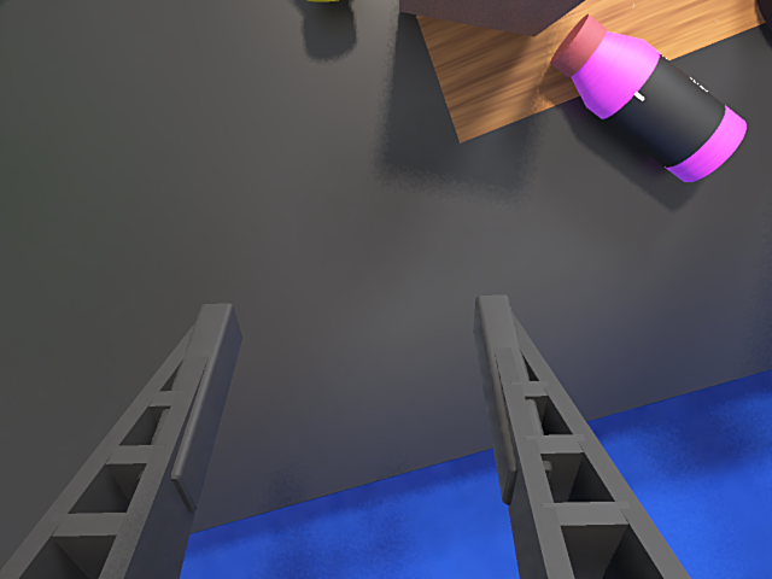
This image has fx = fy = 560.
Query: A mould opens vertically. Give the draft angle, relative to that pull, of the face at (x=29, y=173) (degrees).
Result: 90
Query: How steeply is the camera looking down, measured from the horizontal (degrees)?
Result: 75
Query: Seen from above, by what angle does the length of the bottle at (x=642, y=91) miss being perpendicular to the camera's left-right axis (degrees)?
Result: 59
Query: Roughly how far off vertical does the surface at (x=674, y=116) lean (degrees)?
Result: 80
